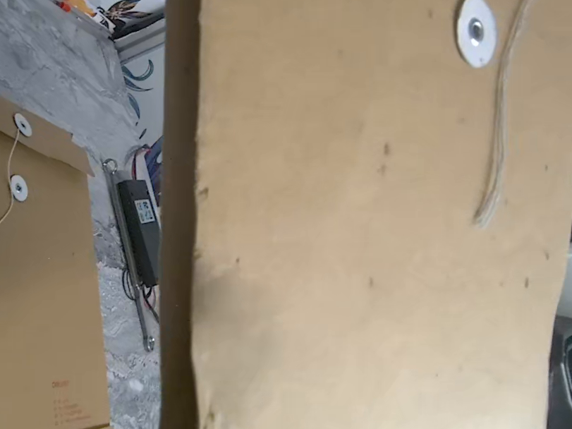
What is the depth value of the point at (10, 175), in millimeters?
Maybe 408 millimeters.
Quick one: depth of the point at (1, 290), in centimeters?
It's roughly 36.3 centimeters from the lens.
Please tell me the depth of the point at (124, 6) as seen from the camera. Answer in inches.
Somewhere near 29.6 inches.
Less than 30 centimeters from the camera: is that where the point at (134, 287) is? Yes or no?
No
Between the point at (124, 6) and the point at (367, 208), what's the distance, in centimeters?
I'd say 73.7 centimeters.
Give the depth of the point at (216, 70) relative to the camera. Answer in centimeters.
Approximately 11.2 centimeters.
